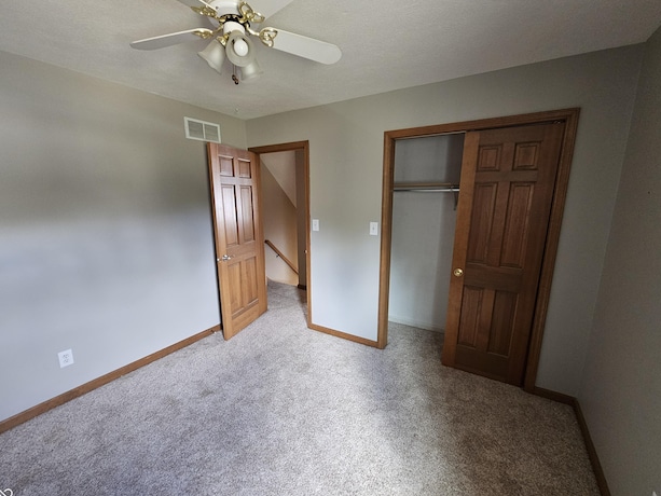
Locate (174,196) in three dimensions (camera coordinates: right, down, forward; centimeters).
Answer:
(-146, -48, 244)

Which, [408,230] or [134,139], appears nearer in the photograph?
[134,139]

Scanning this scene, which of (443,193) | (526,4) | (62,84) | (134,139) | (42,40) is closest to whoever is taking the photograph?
(526,4)

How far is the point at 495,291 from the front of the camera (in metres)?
2.05

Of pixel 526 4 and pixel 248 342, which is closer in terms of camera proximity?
pixel 526 4

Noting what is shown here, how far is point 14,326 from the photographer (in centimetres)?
168

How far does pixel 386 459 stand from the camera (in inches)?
59.3

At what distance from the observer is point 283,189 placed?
4524 millimetres

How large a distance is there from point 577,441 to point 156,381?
9.80 feet

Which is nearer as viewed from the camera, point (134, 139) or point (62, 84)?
point (62, 84)

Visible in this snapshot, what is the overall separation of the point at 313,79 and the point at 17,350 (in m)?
2.73

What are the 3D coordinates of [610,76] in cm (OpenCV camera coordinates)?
(162, -99, 154)

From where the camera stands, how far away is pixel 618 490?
121cm

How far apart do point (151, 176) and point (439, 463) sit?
295 cm

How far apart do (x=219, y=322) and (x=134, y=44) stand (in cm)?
256

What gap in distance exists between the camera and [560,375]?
190 centimetres

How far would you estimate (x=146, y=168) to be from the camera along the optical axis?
2.23 m

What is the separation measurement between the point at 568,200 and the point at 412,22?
57.5 inches

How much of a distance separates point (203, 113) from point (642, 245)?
10.9ft

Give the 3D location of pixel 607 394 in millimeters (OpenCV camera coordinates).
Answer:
(1509, 798, 1442)

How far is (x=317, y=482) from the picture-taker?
1382 millimetres

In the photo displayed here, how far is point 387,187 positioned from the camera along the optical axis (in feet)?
7.54

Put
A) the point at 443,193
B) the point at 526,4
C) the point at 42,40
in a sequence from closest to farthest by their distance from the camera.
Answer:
1. the point at 526,4
2. the point at 42,40
3. the point at 443,193
